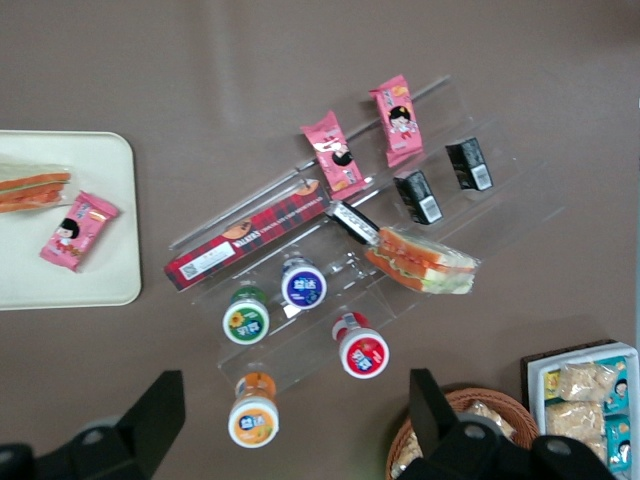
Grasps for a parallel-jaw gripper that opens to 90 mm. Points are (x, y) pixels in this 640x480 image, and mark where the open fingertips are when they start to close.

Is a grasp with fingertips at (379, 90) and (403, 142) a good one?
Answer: No

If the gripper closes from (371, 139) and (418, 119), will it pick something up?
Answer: Yes

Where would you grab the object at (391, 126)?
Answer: [[366, 126], [422, 130]]

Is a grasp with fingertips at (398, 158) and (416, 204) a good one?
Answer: No

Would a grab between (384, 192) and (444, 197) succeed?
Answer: Yes

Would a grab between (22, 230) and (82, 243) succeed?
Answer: No

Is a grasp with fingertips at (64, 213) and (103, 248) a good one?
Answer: Yes

